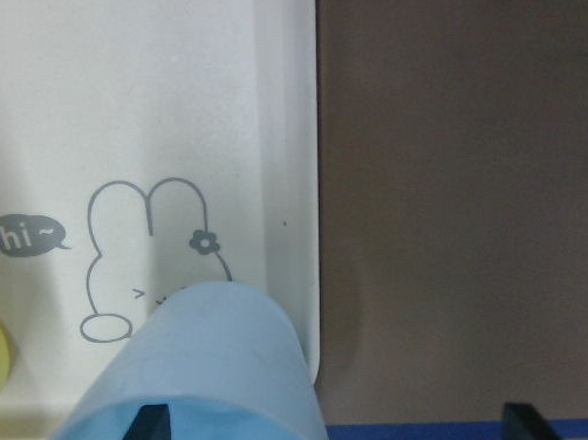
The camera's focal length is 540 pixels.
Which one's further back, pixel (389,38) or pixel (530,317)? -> Pixel (530,317)
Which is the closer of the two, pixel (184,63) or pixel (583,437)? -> Pixel (184,63)
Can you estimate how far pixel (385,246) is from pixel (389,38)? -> Approximately 7.2 centimetres
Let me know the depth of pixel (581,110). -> Approximately 18.3 centimetres
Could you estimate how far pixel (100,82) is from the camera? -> Approximately 17.6 centimetres
